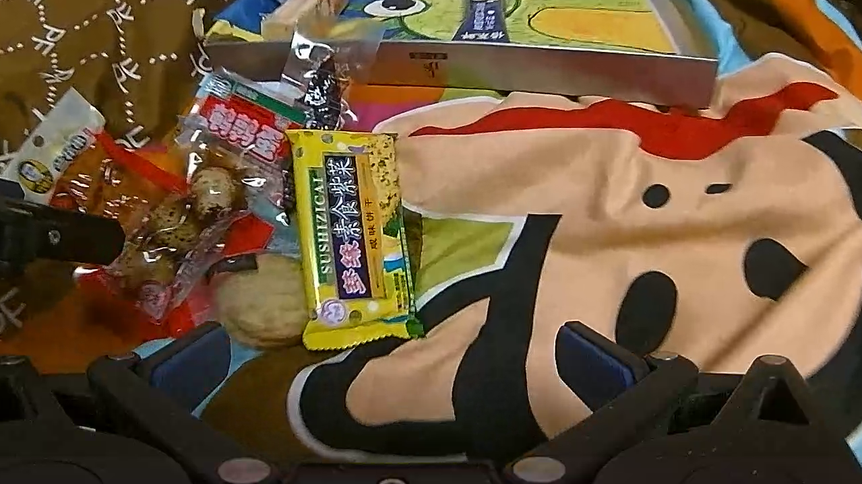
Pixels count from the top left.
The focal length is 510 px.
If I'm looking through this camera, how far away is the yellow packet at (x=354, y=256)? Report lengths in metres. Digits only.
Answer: 0.229
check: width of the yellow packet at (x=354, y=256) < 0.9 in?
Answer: No.
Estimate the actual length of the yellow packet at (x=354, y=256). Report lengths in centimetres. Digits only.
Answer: 10.2
